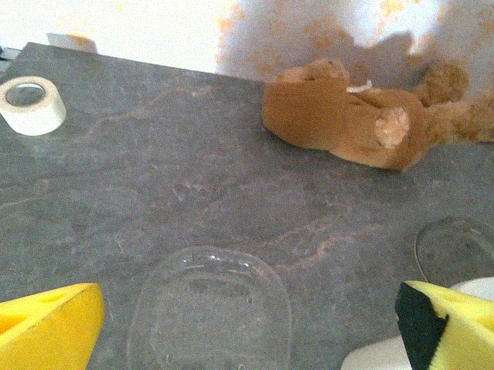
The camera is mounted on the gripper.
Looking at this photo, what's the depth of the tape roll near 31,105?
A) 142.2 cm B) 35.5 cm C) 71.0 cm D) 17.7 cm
B
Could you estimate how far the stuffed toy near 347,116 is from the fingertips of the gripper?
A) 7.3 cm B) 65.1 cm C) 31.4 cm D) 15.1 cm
C
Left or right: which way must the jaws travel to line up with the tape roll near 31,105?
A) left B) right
A
